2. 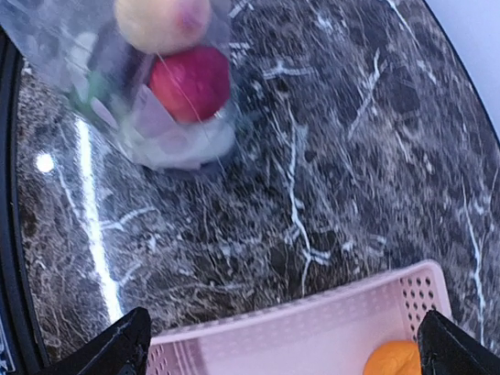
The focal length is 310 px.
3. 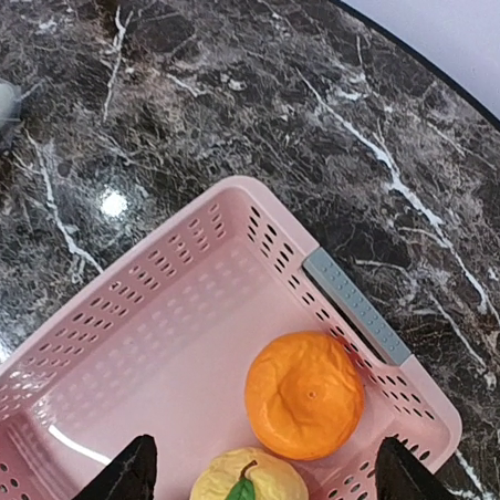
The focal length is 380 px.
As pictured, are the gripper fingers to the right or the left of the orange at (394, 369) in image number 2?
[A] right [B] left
[B]
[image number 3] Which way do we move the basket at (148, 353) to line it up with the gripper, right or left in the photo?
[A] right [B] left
[A]
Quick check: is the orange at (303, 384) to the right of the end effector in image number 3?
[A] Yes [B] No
[A]
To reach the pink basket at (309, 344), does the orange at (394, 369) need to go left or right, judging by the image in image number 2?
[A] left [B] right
[A]
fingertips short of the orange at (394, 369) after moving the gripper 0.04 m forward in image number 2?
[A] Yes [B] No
[A]
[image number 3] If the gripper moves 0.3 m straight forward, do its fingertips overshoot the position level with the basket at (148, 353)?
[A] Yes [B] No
[A]
